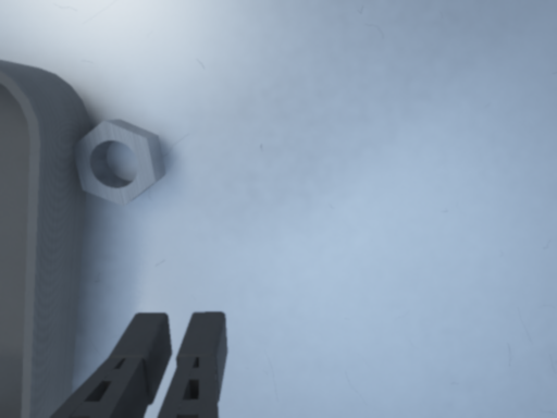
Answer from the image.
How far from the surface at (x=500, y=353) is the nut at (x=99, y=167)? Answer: I get 274 mm.
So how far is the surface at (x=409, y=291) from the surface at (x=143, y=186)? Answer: 170 mm or so.
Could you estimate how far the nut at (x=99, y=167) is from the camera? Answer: Depth: 205 mm.
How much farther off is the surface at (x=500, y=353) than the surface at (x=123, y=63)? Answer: Roughly 50 mm.
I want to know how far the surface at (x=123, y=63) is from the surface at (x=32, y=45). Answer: Estimated: 47 mm.
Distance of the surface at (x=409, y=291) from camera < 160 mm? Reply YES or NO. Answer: NO
